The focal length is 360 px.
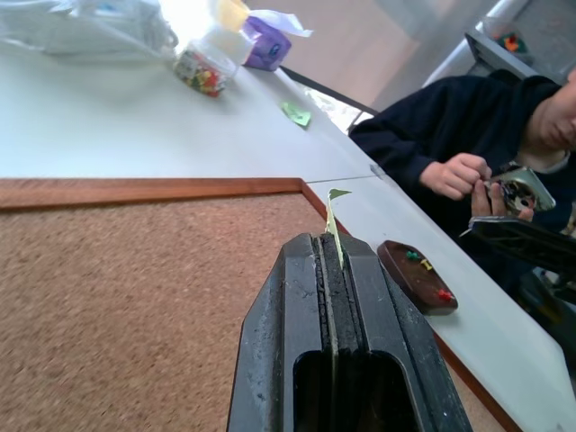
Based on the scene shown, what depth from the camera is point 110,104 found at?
0.267 meters

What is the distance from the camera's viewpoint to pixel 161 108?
31.5 cm

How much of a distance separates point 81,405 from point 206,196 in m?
0.156

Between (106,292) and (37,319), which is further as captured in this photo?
(106,292)

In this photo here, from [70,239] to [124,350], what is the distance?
6.0cm

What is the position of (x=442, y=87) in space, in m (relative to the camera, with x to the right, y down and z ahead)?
(0.354, -0.305, 0.808)

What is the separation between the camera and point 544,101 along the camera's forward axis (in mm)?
767

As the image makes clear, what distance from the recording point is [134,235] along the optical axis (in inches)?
7.47

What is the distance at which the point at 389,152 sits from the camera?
0.769m

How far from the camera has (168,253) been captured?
0.640ft

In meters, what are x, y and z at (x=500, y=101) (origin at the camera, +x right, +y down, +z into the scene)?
(0.482, -0.271, 0.794)

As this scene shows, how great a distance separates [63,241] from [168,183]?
0.280ft

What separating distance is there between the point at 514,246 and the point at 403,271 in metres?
0.123

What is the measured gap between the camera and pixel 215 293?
195 millimetres

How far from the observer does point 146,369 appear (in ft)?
0.473

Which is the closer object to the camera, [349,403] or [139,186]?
[349,403]

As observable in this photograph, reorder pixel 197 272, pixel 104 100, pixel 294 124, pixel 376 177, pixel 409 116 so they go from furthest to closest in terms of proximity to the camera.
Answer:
pixel 409 116, pixel 376 177, pixel 294 124, pixel 104 100, pixel 197 272
